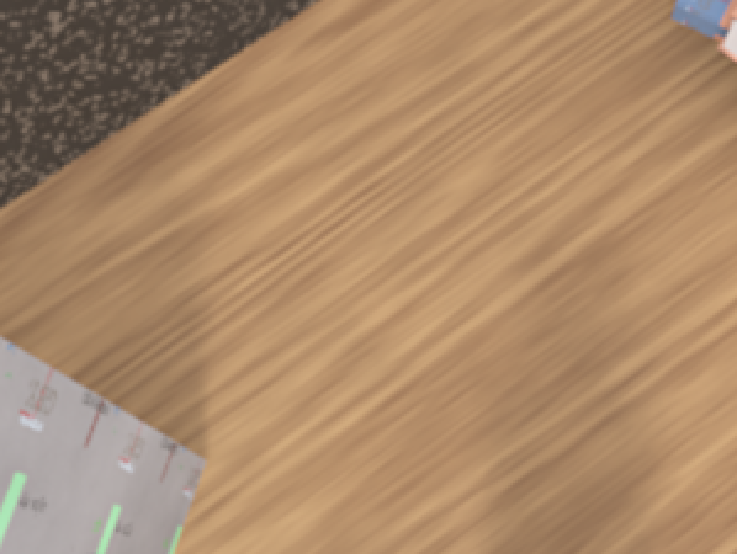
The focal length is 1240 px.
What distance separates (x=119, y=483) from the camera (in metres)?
0.393

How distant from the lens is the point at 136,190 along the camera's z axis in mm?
521

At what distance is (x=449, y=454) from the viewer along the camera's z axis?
1.573 feet

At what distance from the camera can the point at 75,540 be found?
0.369 meters

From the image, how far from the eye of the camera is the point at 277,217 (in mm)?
513
